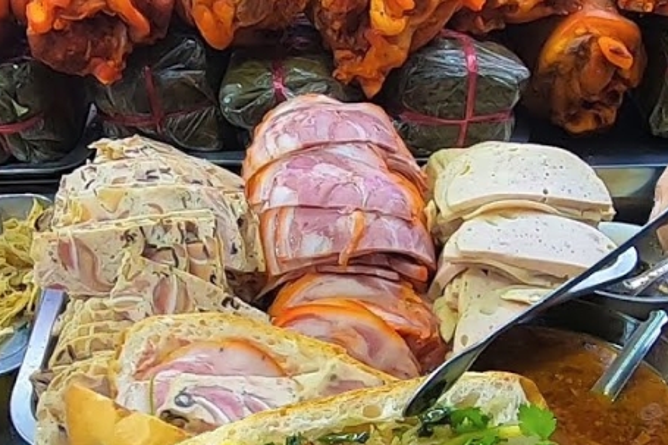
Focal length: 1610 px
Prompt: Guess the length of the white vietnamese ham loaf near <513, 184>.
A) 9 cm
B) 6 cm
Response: A)

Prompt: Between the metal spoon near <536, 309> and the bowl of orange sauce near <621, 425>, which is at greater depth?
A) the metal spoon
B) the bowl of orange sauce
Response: B)

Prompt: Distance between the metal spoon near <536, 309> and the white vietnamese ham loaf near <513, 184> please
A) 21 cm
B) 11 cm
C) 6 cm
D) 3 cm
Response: A)

